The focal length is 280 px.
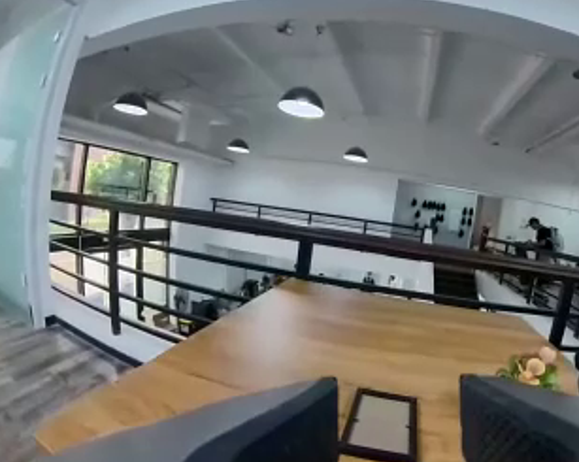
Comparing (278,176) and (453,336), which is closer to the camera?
(453,336)

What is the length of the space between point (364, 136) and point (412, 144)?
940mm

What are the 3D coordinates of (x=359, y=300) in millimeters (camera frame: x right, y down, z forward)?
(239, 252, 982)

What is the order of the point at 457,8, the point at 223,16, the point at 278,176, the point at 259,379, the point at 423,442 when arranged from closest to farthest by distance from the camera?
the point at 423,442, the point at 259,379, the point at 457,8, the point at 223,16, the point at 278,176

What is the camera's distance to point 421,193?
5135mm

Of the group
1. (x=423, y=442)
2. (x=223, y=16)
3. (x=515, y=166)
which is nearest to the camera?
(x=423, y=442)

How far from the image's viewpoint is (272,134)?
6.03 m

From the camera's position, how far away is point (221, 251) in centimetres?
641.6

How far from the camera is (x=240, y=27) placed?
11.297ft

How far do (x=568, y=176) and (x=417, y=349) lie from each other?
19.978ft

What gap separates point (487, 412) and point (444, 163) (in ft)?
18.50

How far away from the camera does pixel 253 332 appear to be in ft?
2.29

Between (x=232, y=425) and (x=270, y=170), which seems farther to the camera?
(x=270, y=170)

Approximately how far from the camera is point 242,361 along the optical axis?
0.57 meters

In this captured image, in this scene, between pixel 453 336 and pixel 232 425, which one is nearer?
pixel 232 425

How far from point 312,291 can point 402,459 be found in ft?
2.53

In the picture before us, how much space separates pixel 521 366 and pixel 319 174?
18.766ft

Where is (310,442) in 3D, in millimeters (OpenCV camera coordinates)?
(2, 65, 77)

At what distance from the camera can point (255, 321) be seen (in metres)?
0.77

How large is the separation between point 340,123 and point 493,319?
5.30 m

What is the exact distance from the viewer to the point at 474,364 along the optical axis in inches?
20.98

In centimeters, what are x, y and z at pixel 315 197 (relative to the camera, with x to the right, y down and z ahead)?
(52.4, -70.3, 594.1)

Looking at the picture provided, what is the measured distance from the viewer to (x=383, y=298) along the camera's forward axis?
1.02m
